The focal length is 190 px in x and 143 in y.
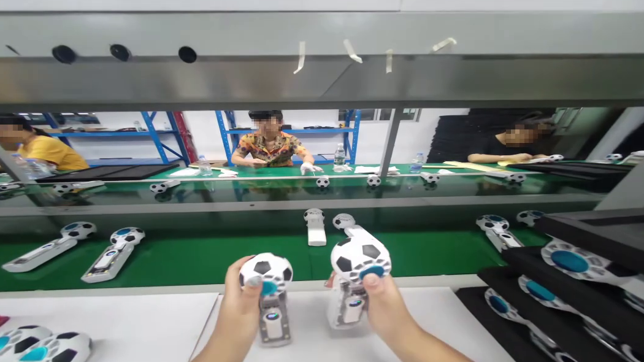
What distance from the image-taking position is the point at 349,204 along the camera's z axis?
1160mm

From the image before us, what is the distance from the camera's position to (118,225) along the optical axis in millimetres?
882

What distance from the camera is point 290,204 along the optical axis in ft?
4.421

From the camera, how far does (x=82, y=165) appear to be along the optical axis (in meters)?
1.415

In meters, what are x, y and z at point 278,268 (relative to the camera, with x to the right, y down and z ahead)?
(-0.051, 0.136, 0.210)

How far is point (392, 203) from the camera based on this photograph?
3.292 feet

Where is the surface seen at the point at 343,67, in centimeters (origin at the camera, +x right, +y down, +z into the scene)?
(10.8, -78.4, 109.6)

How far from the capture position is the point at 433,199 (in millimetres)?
792

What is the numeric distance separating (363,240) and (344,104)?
1.304 m

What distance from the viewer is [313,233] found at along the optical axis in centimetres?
50.0

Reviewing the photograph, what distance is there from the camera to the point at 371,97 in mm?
1101

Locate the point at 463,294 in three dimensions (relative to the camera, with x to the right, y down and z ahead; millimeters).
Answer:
(248, 265, 341)

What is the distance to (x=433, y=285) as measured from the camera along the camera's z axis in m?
0.360
